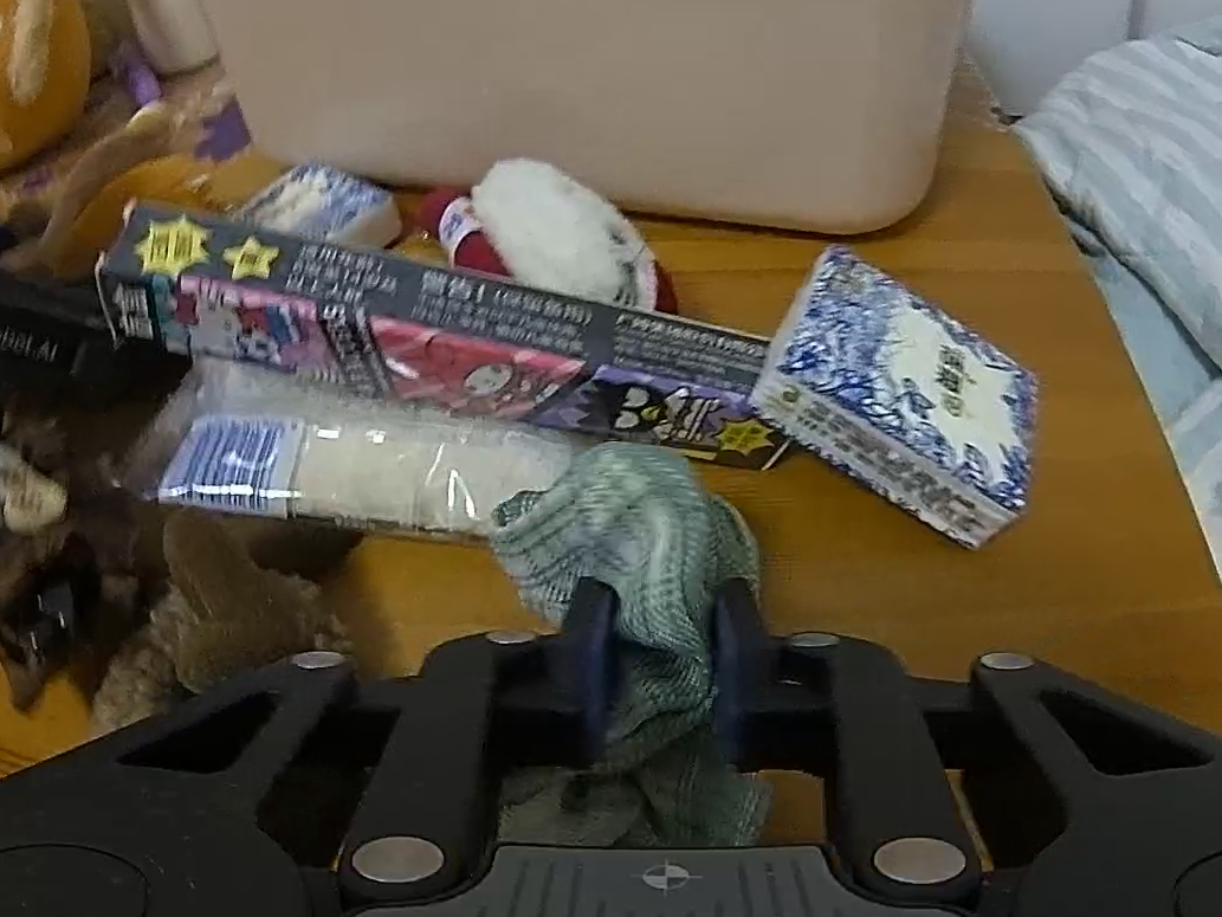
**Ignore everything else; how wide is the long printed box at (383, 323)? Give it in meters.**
about 0.029 meters

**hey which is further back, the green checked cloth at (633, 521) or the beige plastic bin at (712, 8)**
the beige plastic bin

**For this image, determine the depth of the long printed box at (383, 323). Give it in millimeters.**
about 176 millimeters

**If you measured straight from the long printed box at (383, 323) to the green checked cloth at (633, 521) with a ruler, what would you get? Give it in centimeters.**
about 7.9 centimeters

